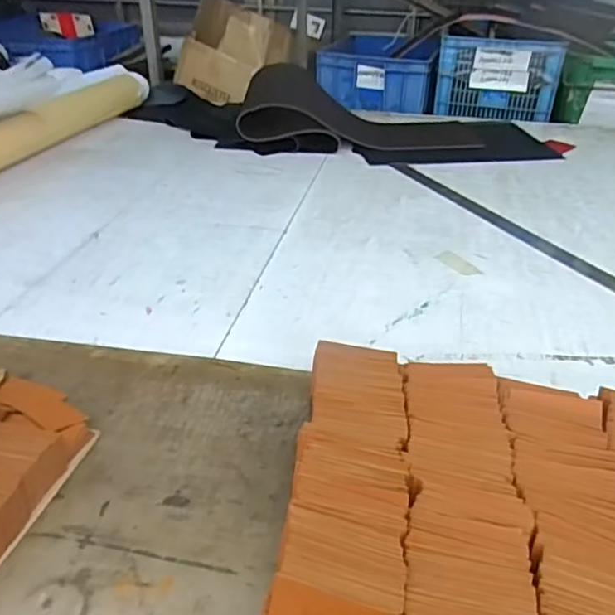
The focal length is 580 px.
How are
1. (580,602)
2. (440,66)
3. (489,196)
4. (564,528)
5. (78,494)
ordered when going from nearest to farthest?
(580,602) → (564,528) → (78,494) → (489,196) → (440,66)

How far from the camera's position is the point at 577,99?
181.0 centimetres

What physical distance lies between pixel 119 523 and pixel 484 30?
7.011ft

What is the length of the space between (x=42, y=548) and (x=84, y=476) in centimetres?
7.6

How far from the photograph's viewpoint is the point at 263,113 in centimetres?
130.2

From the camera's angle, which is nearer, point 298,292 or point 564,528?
point 564,528

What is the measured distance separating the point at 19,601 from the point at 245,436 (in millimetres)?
224

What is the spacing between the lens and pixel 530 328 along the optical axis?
0.745m

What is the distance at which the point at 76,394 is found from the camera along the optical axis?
631 mm

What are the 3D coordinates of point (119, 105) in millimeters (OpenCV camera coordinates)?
(-475, -511, 1502)

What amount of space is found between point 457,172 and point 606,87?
0.876 m

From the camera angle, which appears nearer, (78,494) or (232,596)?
(232,596)

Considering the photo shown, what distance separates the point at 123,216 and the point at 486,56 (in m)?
1.338

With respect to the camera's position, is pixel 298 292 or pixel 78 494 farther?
pixel 298 292

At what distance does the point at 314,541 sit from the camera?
38.3 cm

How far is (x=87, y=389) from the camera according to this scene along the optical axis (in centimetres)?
63.8

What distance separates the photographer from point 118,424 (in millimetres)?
587

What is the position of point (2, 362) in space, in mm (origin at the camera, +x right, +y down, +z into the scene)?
(-347, 63, 674)

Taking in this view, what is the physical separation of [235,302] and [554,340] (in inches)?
16.50

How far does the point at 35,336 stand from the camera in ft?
2.403

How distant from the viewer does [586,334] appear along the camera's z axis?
0.737 meters

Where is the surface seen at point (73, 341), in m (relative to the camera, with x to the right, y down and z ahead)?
(-0.283, 0.042, 0.715)

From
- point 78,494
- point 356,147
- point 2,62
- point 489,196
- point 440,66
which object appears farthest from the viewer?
point 440,66
